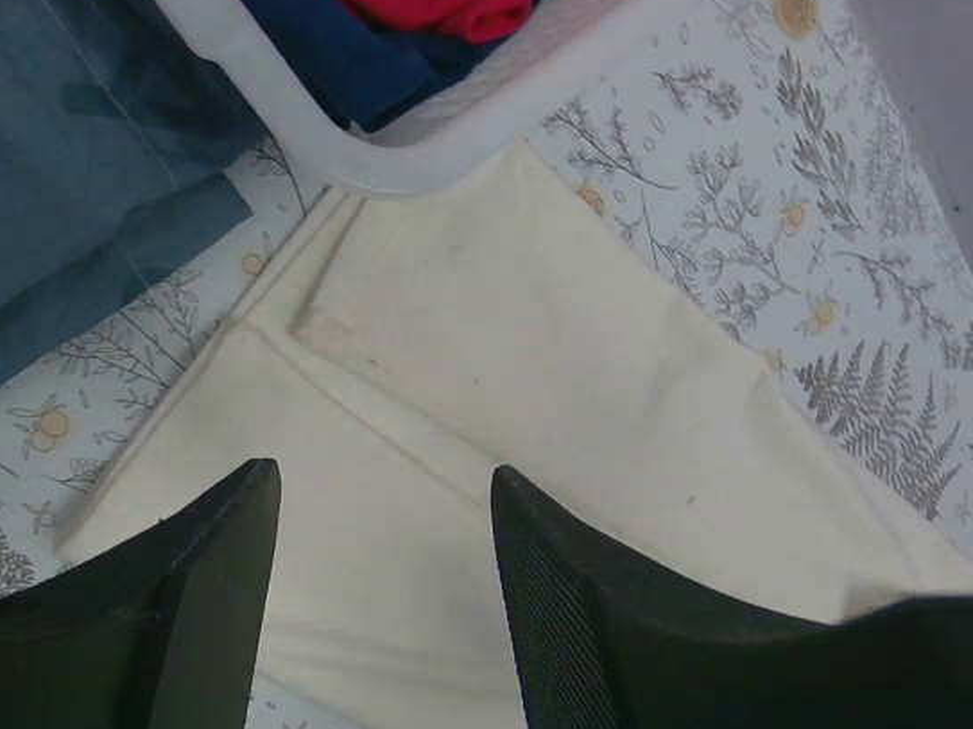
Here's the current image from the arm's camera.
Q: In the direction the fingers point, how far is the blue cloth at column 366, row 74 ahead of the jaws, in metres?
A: roughly 0.123 metres
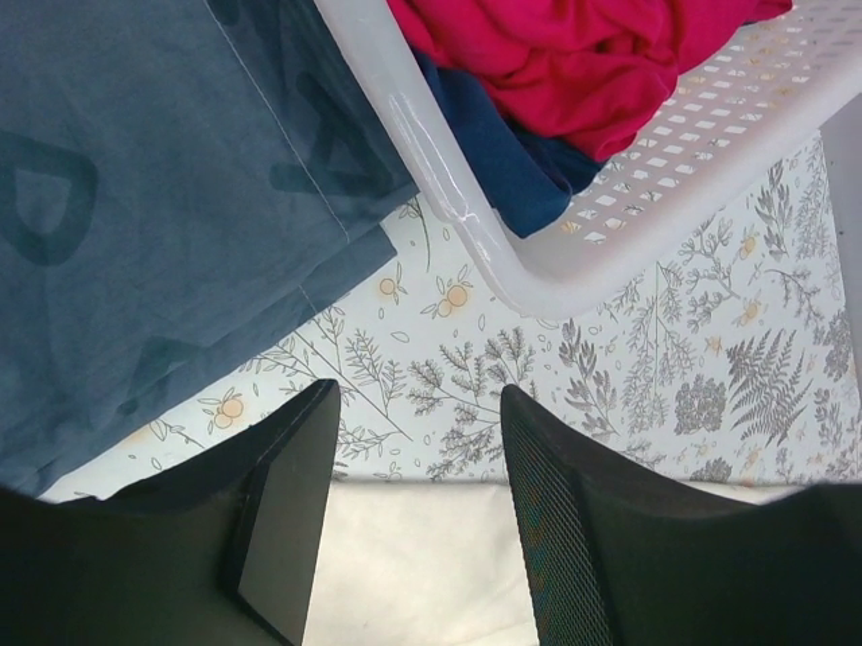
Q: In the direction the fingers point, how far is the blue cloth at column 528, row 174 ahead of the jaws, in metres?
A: roughly 0.089 metres
